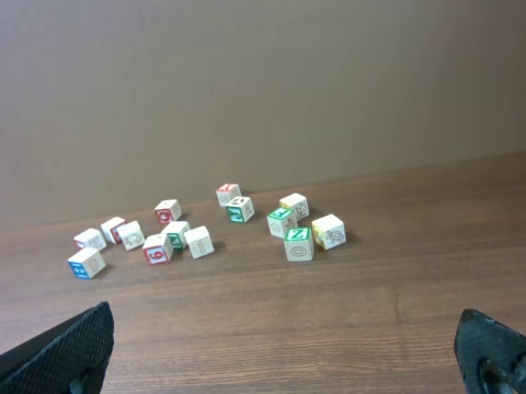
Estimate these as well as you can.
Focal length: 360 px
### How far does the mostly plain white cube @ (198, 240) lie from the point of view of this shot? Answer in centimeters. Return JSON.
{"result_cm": 47.7}

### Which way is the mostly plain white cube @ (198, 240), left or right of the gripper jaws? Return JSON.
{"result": "left"}

